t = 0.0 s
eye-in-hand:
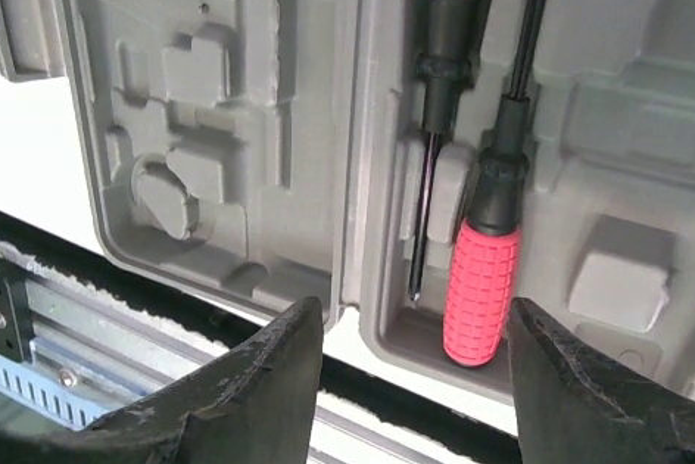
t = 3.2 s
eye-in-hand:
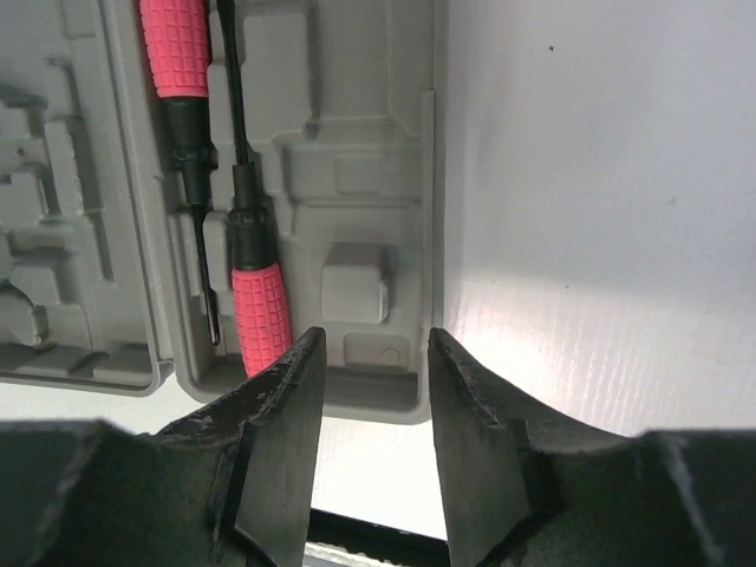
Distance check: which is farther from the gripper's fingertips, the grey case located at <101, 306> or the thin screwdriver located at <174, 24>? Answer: The grey case
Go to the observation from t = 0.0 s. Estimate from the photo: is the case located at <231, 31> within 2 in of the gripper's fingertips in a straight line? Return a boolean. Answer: False
